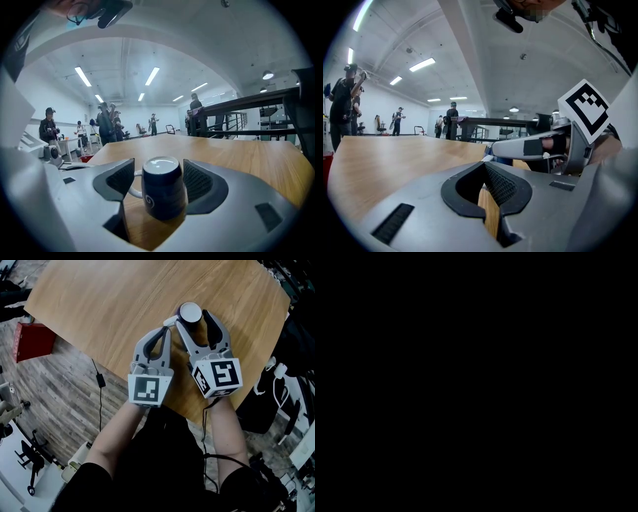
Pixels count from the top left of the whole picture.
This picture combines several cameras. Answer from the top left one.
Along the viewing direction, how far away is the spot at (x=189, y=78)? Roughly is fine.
Approx. 378 centimetres

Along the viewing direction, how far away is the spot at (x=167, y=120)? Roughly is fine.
Approx. 600 centimetres

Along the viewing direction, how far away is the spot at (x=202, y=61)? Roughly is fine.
Approx. 119 centimetres

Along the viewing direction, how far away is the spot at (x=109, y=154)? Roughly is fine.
Approx. 41 centimetres

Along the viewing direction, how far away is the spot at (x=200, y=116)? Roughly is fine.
Approx. 69 centimetres

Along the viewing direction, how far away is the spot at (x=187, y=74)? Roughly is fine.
Approx. 349 centimetres

